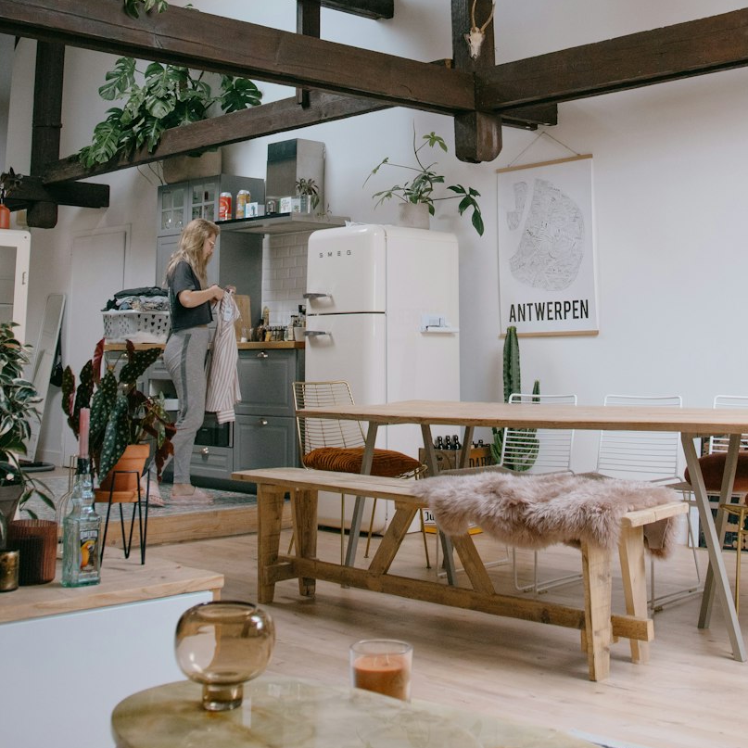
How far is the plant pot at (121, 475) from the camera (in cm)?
306.6
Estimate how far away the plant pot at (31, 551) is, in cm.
261.5
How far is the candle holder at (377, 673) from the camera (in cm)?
161.9
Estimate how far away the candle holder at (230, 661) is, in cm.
143.2
